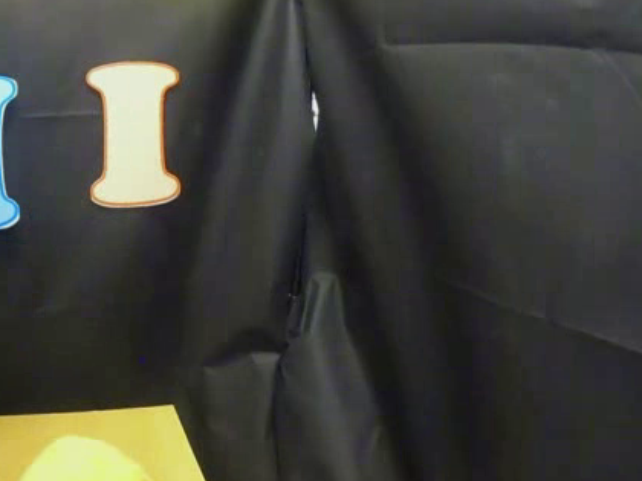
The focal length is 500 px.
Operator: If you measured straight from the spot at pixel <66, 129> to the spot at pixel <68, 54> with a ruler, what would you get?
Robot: 16.3 centimetres
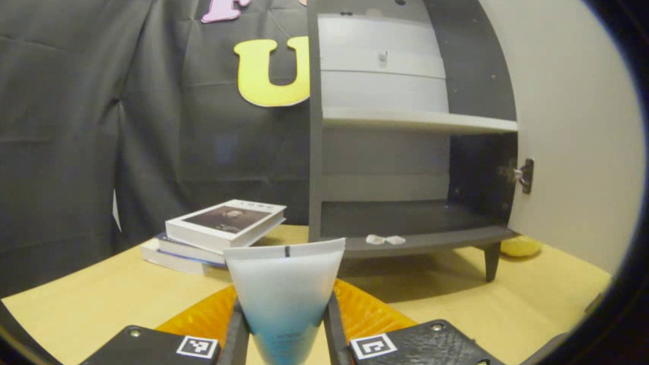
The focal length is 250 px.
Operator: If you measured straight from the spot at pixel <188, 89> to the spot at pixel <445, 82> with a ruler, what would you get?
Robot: 80.8 centimetres
